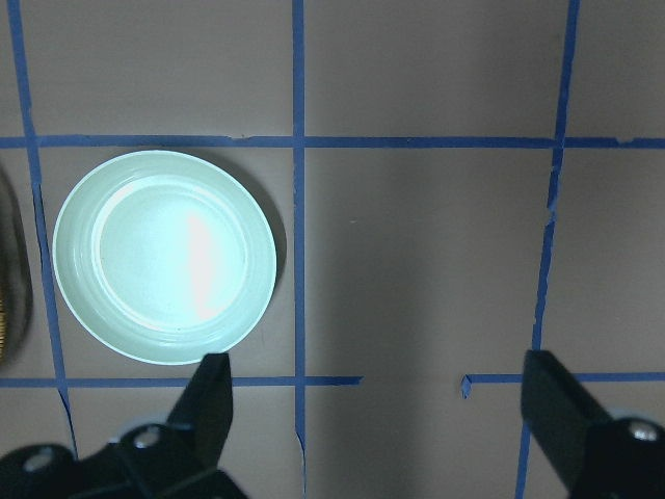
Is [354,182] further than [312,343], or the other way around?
[312,343]

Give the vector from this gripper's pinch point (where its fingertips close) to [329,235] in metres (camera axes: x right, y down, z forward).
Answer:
(-0.022, -0.050, 0.298)

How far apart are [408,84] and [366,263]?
0.548 feet

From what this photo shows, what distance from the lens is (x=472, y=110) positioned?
1.430 ft

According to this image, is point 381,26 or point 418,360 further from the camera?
point 418,360

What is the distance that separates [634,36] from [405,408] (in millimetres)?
408

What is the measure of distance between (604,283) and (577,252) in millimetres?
45

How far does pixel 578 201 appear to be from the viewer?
0.46 meters

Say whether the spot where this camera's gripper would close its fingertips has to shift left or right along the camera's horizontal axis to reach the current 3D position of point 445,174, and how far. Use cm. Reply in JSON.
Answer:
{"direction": "right", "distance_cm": 8.5}

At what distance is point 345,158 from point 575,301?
268mm

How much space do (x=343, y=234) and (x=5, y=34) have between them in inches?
13.21

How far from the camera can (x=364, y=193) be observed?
45.0 cm

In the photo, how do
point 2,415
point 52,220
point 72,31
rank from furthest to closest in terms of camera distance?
point 2,415 > point 52,220 > point 72,31

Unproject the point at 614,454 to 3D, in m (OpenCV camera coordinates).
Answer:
(0.055, 0.041, 0.096)

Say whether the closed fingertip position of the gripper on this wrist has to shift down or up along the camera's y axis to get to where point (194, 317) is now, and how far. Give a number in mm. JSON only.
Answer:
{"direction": "down", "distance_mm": 29}

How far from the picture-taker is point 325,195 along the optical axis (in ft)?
1.47

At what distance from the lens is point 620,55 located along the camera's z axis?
1.411 feet

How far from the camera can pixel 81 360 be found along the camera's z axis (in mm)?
478

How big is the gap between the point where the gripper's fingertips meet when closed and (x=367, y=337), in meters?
0.33

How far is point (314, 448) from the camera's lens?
510mm

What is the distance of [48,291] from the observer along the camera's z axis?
0.46 m

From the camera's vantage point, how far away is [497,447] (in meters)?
0.52

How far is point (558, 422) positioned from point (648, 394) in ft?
1.58

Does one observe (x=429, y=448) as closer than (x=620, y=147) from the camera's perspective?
No

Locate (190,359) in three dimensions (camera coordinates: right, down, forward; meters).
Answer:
(-0.143, 0.106, 0.462)

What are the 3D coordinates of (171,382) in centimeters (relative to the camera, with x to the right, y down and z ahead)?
(-16.9, 13.5, 48.6)

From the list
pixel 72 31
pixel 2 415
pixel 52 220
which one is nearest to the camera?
pixel 72 31
